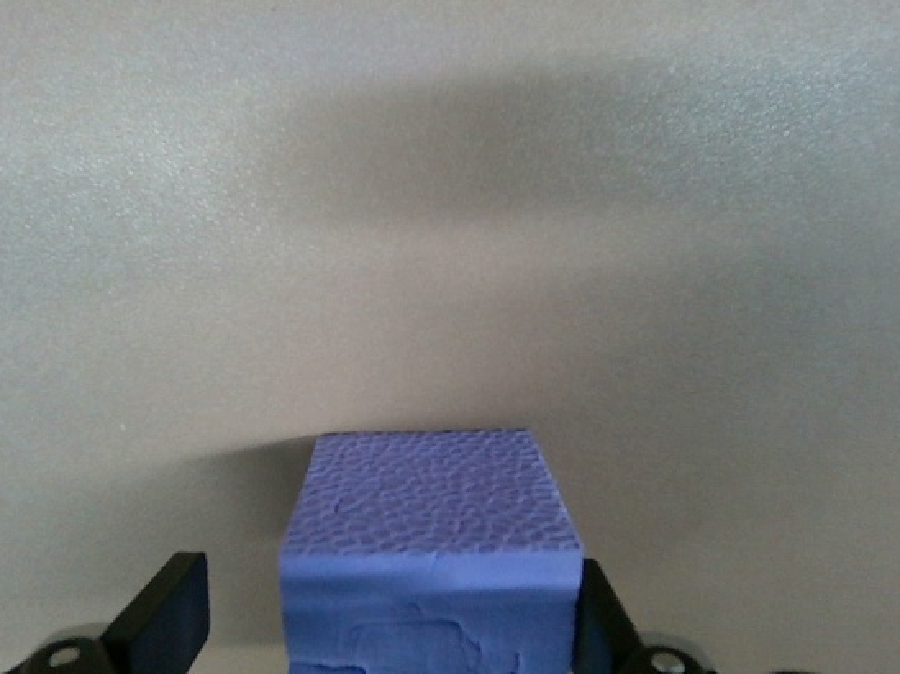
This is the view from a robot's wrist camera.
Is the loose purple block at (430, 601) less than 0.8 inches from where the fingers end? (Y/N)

N

